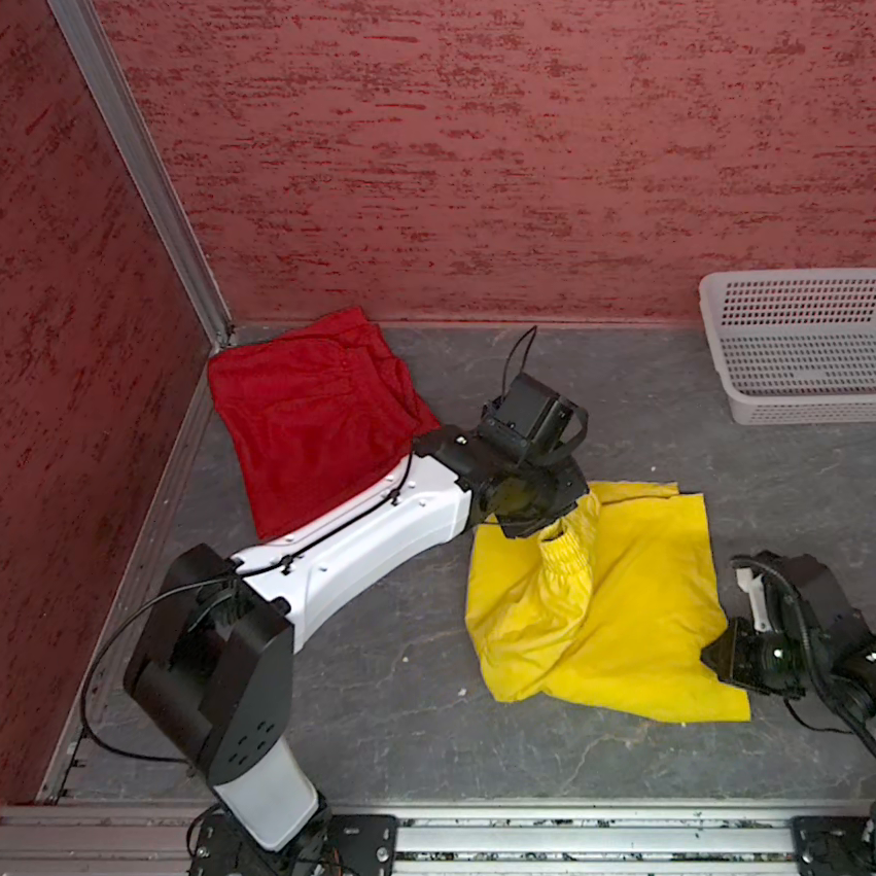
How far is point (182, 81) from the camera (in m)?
0.95
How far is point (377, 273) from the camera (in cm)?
119.4
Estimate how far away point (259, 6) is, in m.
0.87
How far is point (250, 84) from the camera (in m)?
0.95
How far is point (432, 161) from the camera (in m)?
1.02
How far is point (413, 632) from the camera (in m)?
0.91
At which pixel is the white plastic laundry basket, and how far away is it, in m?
(875, 346), 1.212 m
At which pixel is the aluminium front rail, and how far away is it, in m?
(37, 854), 0.762 m
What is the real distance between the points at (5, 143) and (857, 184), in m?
1.05
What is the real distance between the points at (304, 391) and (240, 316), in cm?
23.0
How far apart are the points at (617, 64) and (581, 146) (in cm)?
11.9
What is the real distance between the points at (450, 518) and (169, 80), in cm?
73.5
